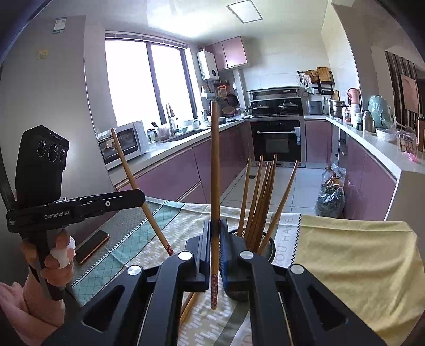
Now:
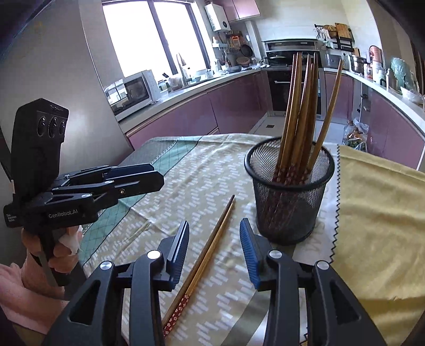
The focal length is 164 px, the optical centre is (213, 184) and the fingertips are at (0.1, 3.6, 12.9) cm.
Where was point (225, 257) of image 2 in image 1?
[200, 309]
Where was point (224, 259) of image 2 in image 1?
[199, 310]
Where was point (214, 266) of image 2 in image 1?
[192, 315]
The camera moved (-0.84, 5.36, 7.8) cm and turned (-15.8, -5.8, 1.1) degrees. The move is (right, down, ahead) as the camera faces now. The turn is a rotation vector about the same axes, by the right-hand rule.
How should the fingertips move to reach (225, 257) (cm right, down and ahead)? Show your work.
In image 1: (200, 309)
Lens distortion: too large to triangulate
Estimated depth: about 18.2 cm
Right of the camera: about 1.5 cm
Down from the camera: about 8.8 cm
From the fingertips = (right, down, depth) - fingertips = (1.5, 8.8, 18.2) - (0.1, 3.6, 12.9) = (1.4, 5.2, 5.3) cm
Between the fingers? no
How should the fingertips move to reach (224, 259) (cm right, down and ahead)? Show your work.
In image 1: (199, 310)
Lens distortion: too large to triangulate
Estimated depth: about 18.0 cm
Right of the camera: about 1.4 cm
Down from the camera: about 9.0 cm
From the fingertips = (right, down, depth) - fingertips = (1.4, 9.0, 18.0) - (0.1, 3.6, 12.9) = (1.3, 5.4, 5.1) cm
Between the fingers? no
